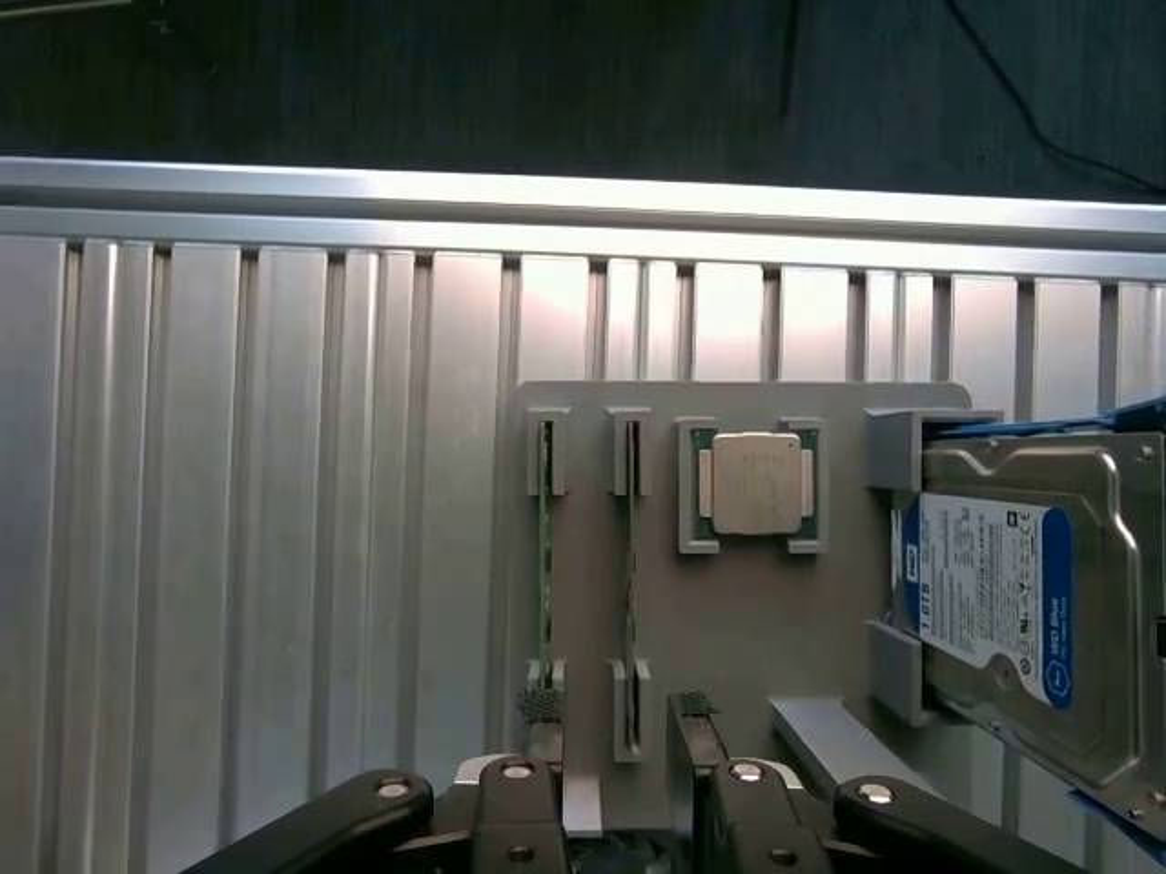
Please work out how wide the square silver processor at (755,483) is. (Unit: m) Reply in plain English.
The real-world width of the square silver processor at (755,483) is close to 0.038 metres.

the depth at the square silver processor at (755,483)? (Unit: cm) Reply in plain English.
The square silver processor at (755,483) is at a depth of 30.6 centimetres.

